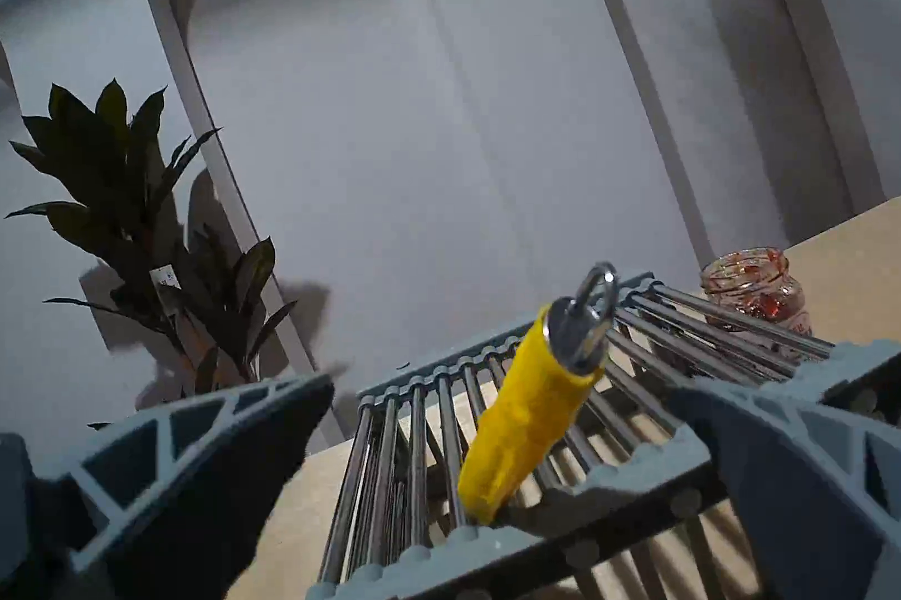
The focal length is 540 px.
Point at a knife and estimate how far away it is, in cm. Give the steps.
Pixel: (523, 418)
Edges: (506, 372), (577, 416)
Size in the image = sqrt((577 - 506)^2 + (416 - 372)^2) = 84 px
Real size ≈ 1.8 cm
Depth = focal length * real size / size in the image = 540 * 1.8 / 84 = 11.6 cm
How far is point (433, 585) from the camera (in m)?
0.14
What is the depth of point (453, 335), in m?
1.80
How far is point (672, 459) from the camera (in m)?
0.16
